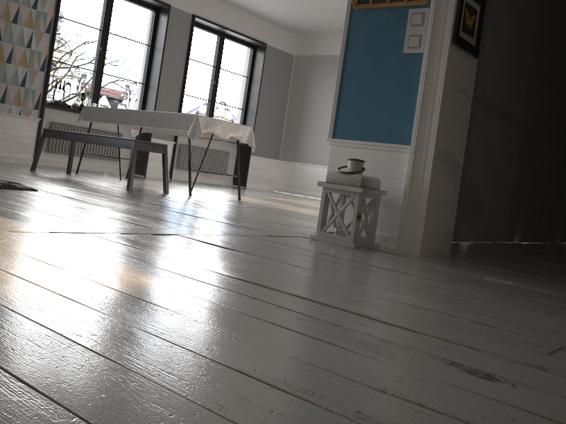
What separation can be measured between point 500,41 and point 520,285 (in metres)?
3.01

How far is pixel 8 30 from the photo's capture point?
7.19 metres

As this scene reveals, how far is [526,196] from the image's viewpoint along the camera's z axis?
20.3ft

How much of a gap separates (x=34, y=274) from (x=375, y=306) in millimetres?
912

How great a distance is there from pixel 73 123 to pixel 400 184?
618 cm

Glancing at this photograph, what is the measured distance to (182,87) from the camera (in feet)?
31.0

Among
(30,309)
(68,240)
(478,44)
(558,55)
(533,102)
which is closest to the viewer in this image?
(30,309)

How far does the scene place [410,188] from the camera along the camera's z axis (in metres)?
3.40

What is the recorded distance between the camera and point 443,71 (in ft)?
10.9

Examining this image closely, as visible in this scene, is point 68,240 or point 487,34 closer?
point 68,240

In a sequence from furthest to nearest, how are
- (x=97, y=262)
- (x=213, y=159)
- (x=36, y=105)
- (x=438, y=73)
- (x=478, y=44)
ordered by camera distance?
(x=213, y=159), (x=36, y=105), (x=478, y=44), (x=438, y=73), (x=97, y=262)

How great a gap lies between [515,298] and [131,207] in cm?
232

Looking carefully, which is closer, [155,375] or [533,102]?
[155,375]

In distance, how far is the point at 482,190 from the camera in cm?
521

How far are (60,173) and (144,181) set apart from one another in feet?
4.35

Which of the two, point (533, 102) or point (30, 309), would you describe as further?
point (533, 102)

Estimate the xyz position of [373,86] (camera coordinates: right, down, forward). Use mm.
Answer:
(538, -744, 3615)

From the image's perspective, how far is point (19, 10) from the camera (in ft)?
23.8

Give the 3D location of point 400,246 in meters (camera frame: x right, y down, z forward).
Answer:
(0.65, 0.19, 3.42)

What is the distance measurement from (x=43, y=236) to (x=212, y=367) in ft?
4.31

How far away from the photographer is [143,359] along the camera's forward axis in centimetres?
102

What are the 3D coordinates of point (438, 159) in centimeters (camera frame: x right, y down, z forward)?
(85, -29, 339)

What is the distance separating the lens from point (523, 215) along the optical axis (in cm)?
617
